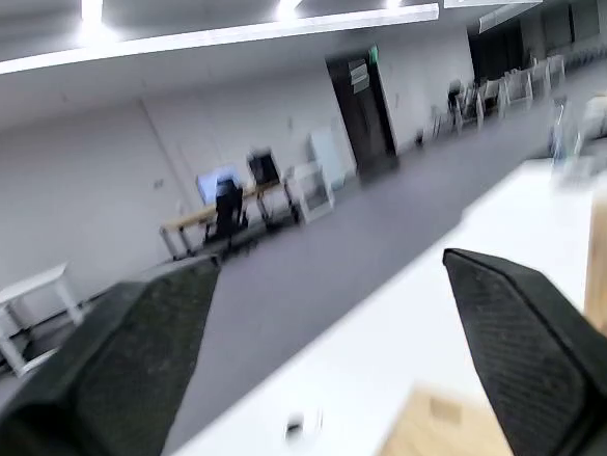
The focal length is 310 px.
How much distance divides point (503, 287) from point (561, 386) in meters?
0.02

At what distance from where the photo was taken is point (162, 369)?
2.56 inches

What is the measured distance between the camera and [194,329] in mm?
79

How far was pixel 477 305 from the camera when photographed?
78 mm

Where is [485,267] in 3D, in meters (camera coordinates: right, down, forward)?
(0.044, 0.010, 0.075)

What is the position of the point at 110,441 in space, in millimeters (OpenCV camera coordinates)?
(-33, 36, 51)

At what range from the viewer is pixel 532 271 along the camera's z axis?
0.07 meters

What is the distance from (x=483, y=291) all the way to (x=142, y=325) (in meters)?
0.08

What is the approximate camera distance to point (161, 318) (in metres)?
0.07

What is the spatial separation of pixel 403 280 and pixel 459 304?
586mm

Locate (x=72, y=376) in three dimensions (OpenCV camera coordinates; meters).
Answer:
(-0.035, 0.023, 0.047)

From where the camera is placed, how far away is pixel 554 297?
0.199 ft

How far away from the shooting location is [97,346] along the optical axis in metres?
0.05

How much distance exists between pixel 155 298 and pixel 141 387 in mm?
17

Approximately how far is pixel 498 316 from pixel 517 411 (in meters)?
0.02

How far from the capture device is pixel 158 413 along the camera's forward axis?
6.3 centimetres

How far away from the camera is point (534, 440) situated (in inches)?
2.25
